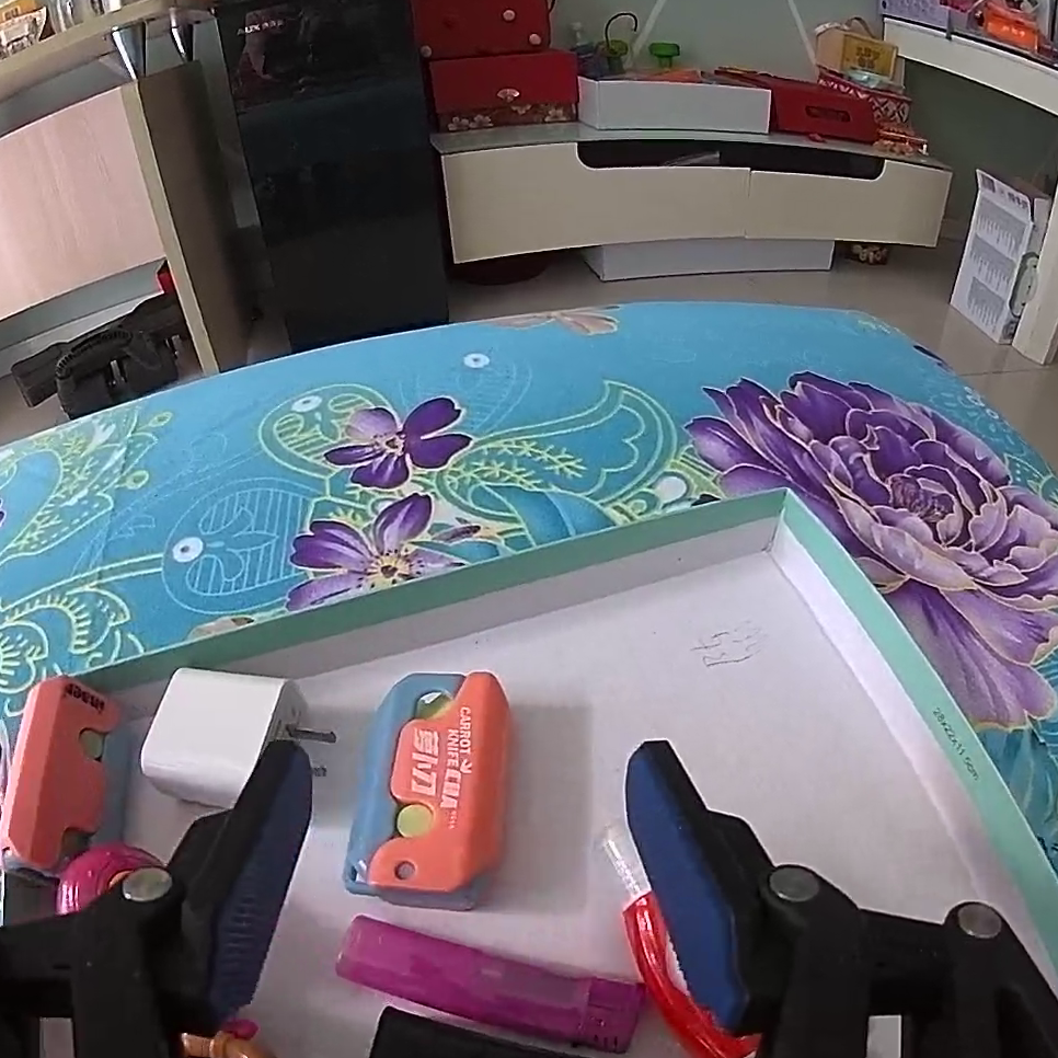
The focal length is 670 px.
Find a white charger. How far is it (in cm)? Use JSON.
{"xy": [214, 727], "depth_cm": 19.5}
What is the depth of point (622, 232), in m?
1.211
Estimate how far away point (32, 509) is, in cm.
31.3
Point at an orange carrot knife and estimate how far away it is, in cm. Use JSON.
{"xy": [434, 795], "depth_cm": 17.9}
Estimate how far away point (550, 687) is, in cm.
22.2
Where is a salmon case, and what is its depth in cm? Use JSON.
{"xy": [62, 762], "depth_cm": 18.4}
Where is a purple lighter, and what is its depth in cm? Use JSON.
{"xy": [490, 991], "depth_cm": 14.9}
